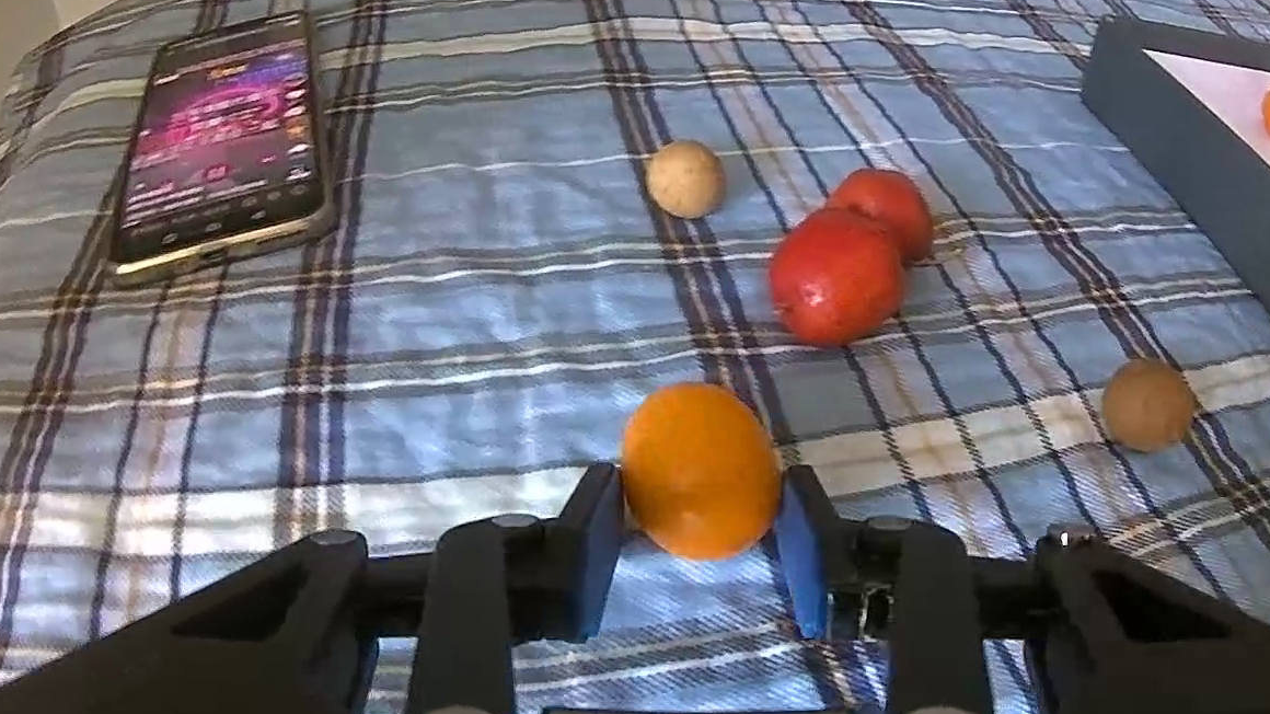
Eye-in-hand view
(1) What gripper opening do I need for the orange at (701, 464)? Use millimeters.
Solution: It measures about 29 millimeters.
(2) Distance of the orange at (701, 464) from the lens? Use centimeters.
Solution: Roughly 14.3 centimeters.
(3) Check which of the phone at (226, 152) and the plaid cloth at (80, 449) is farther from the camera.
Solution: The phone is further away.
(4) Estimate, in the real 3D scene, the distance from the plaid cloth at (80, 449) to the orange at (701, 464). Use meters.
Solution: I'd say 0.160 meters.
